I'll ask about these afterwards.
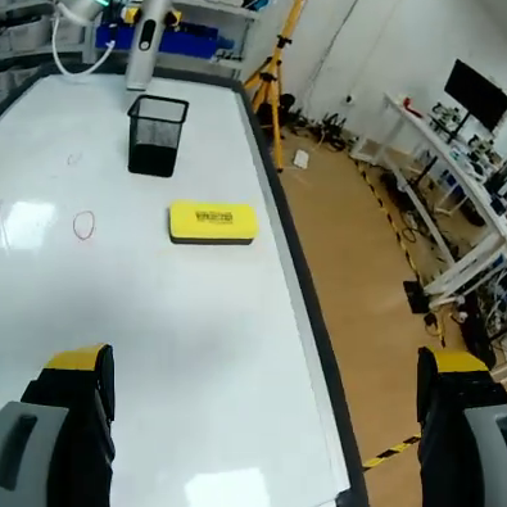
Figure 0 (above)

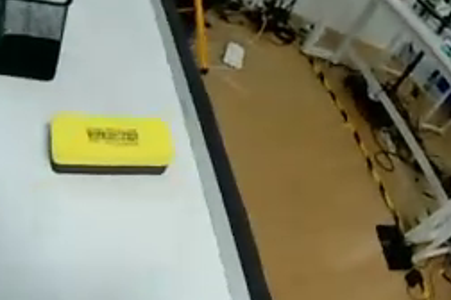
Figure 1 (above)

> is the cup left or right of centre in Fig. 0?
left
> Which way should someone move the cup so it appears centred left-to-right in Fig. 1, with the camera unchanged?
right
